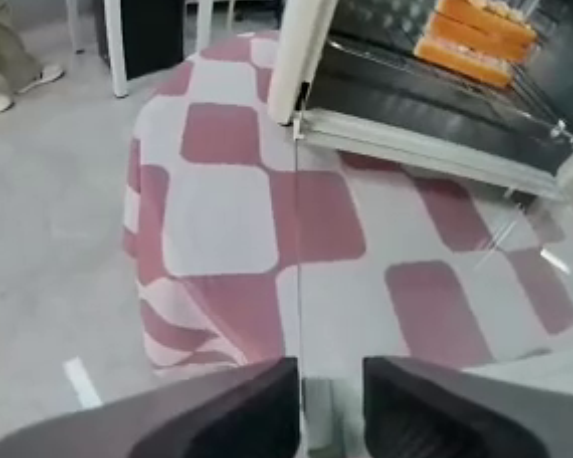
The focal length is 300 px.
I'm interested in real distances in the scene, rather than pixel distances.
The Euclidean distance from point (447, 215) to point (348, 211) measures 9.8 centimetres.
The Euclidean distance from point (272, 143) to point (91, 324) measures 86.9 centimetres.
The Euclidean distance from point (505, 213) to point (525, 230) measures 2.8 centimetres.
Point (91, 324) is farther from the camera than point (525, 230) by 55.5 centimetres.
